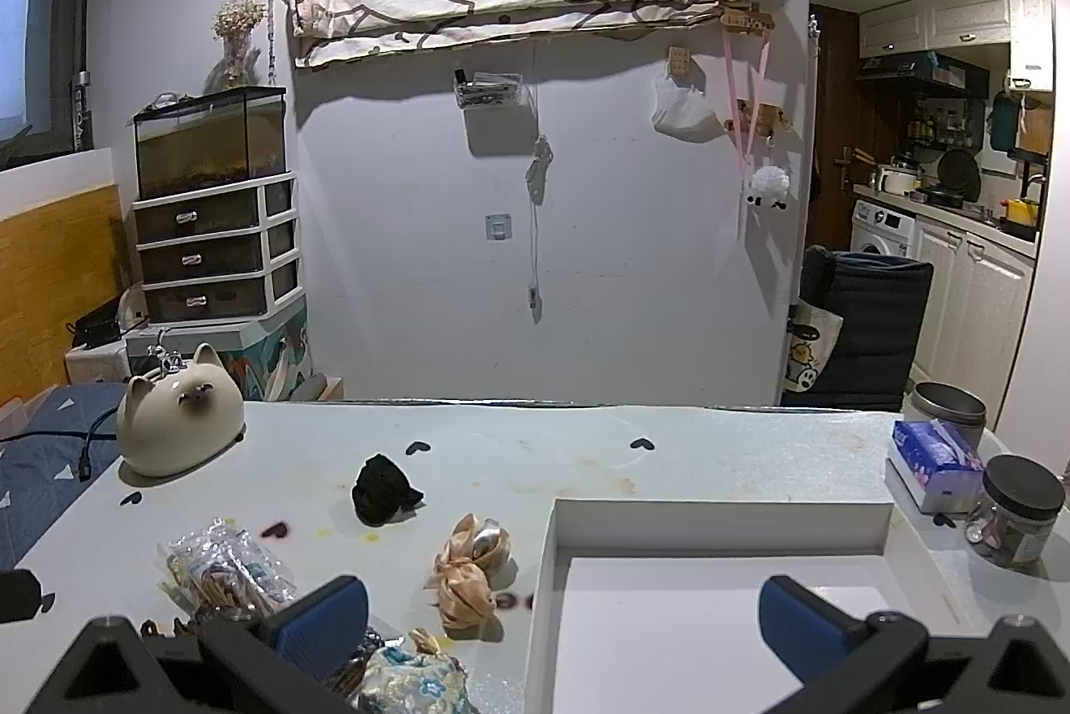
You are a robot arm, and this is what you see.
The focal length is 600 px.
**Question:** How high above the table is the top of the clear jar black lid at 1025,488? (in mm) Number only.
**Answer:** 80

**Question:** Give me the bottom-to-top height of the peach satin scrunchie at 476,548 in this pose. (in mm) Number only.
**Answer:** 39

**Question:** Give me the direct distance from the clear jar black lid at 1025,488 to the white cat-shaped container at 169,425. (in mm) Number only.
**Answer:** 914

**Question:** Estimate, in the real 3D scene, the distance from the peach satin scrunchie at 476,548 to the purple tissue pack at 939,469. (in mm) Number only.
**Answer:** 469

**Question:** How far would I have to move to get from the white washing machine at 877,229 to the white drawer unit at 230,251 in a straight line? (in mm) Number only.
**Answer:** 2910

